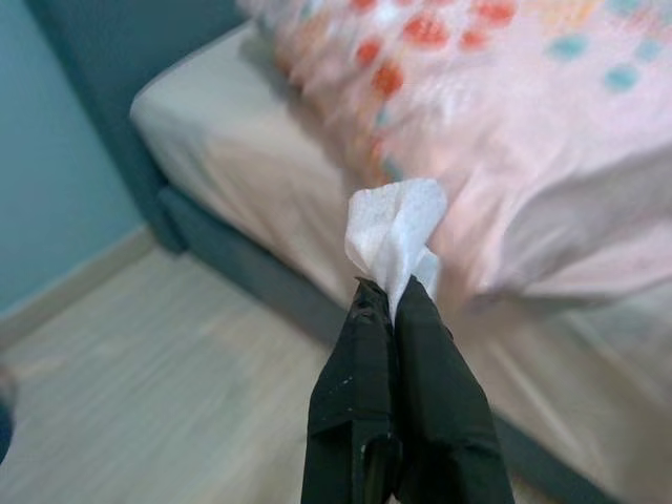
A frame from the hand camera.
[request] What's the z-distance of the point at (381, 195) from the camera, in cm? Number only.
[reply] 11.0
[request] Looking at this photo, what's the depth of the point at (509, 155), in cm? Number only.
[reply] 28.4
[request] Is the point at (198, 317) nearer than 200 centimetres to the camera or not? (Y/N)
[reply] Y
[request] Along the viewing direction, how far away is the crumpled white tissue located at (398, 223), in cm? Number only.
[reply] 9.6
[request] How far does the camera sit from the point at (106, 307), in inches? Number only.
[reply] 35.9
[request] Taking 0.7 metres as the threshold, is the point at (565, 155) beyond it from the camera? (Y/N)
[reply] N
